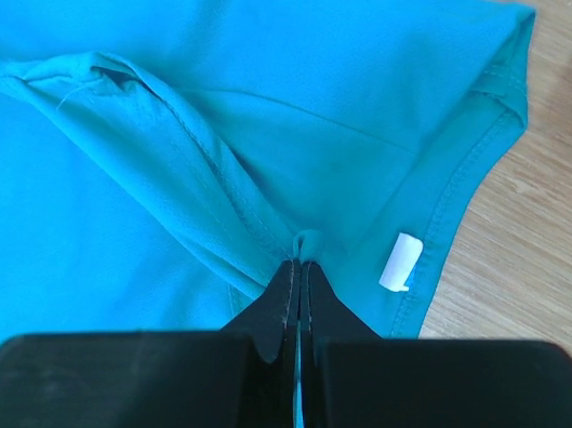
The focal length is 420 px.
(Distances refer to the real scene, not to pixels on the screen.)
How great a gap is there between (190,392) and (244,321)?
58 mm

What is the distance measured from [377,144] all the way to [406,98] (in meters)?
0.02

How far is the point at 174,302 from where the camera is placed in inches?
8.35

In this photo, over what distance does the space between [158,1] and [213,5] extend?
27 mm

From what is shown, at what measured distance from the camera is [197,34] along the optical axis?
19.8 cm

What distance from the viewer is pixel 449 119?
187 mm

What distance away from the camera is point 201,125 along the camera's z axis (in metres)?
0.19

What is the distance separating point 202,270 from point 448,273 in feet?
0.39

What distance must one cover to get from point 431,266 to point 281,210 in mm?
74

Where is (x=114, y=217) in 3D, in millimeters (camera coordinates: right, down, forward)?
(-85, 2, 215)

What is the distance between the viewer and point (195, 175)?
19.9 centimetres

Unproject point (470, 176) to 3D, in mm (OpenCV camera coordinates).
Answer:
(84, -17, 187)

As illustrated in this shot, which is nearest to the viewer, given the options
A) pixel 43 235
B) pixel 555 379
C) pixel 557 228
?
pixel 555 379

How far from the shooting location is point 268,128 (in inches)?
7.78

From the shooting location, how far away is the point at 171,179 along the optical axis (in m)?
0.20

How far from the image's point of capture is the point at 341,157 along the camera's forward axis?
7.64 inches

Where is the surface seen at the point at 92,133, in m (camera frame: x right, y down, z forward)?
(-0.088, -0.037, 0.199)

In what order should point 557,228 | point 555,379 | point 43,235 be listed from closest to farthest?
point 555,379
point 557,228
point 43,235

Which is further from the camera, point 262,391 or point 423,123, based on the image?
point 423,123

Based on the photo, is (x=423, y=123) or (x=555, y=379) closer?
(x=555, y=379)

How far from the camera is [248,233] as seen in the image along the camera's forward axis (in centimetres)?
19.7

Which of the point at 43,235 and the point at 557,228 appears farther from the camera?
the point at 43,235

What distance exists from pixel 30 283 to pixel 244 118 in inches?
5.55
